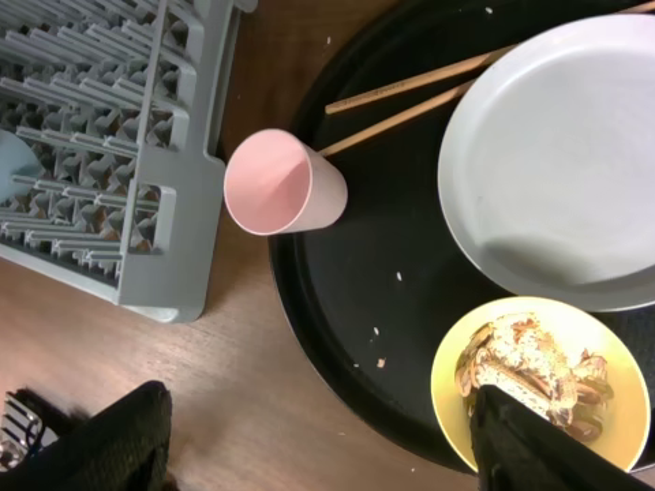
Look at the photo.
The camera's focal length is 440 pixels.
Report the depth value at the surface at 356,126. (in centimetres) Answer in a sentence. The distance between the lens and the surface at 356,126 is 39 cm.
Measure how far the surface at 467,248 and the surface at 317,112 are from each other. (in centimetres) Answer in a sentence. As the crow flies, the surface at 467,248 to the surface at 317,112 is 18 cm.
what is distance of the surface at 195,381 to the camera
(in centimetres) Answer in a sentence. The surface at 195,381 appears at a camera distance of 47 cm.
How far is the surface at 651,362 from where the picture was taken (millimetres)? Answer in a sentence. The surface at 651,362 appears at a camera distance of 280 mm.
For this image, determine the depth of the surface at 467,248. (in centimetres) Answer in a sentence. The z-distance from the camera to the surface at 467,248 is 32 cm.
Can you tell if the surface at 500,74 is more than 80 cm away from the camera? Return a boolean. False
